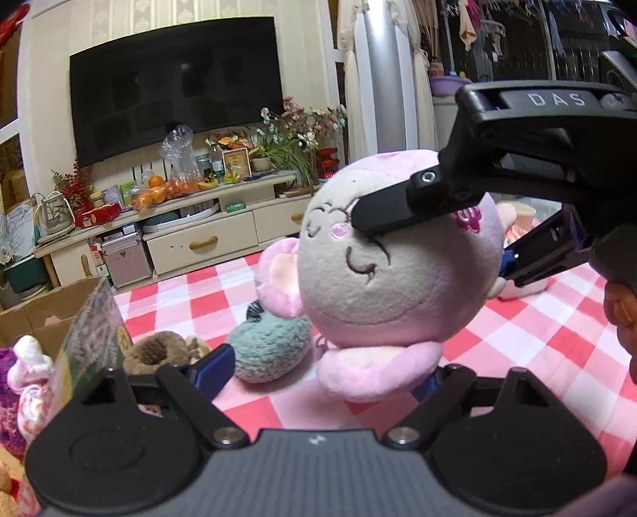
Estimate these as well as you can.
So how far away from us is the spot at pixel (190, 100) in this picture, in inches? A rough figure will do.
The camera sees the spot at pixel (190, 100) at a depth of 47in.
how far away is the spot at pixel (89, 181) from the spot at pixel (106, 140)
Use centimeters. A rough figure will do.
A string stretched from the spot at pixel (106, 140) to the spot at pixel (89, 181) would measure 23cm.
